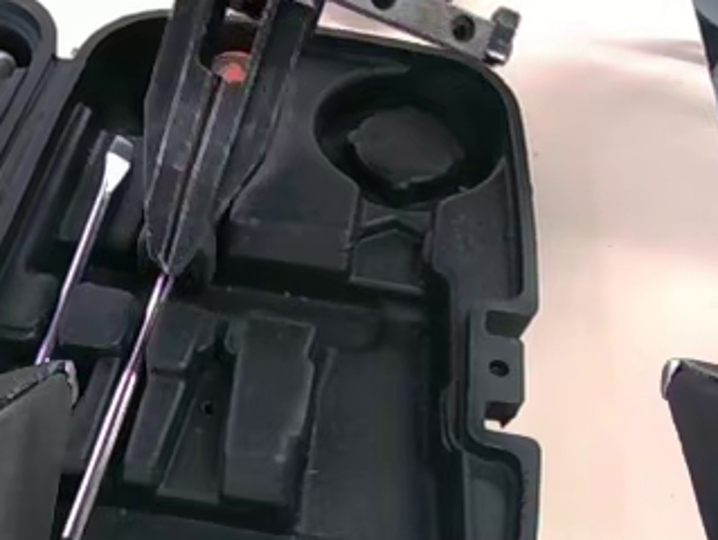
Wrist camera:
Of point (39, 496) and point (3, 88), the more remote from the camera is point (3, 88).
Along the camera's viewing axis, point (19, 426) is 8.1 cm out.
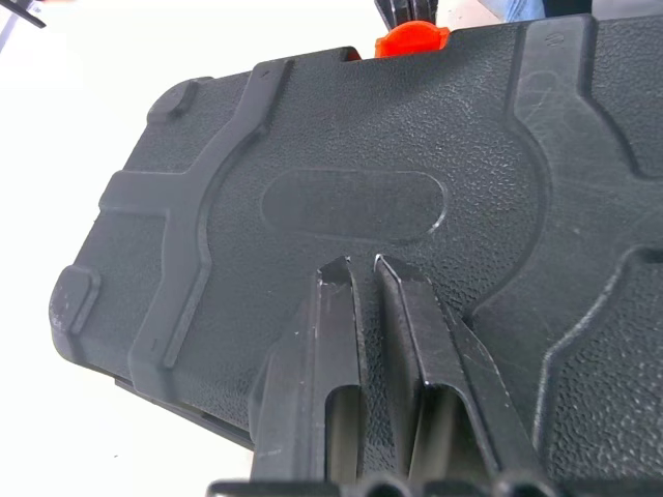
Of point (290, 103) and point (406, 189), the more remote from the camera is point (290, 103).
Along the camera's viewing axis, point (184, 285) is 13.7 cm out.
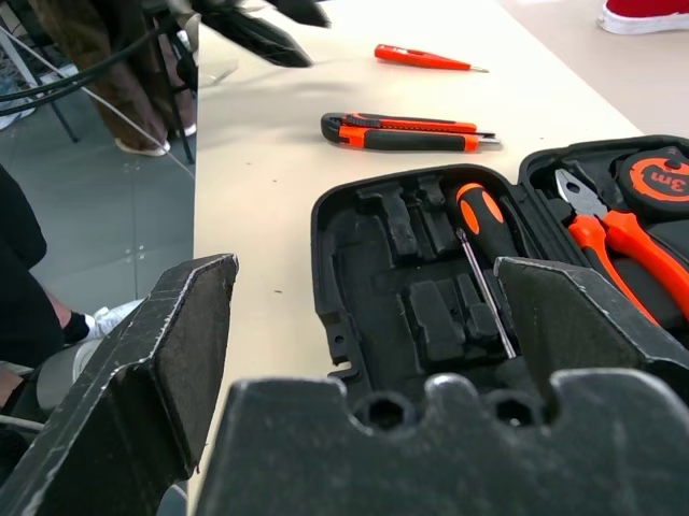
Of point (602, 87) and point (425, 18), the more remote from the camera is point (425, 18).
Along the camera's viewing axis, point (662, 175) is 28.6 cm out.
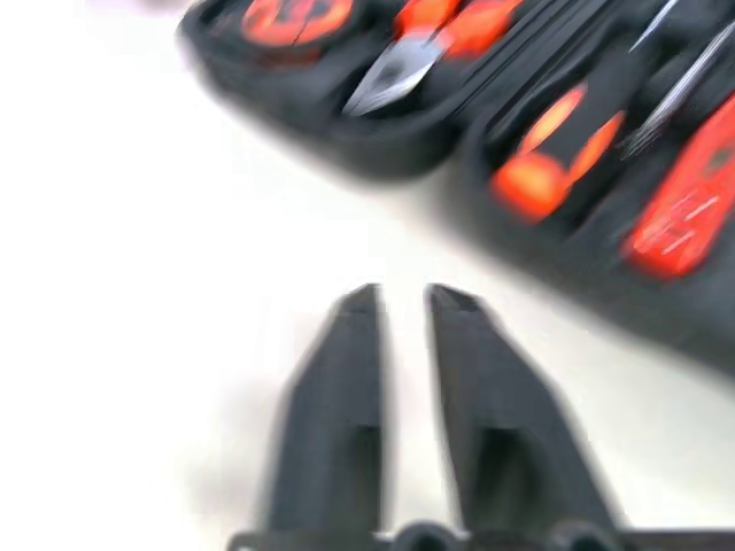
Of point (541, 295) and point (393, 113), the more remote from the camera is point (393, 113).
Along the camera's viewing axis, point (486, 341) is 7.5 cm out.
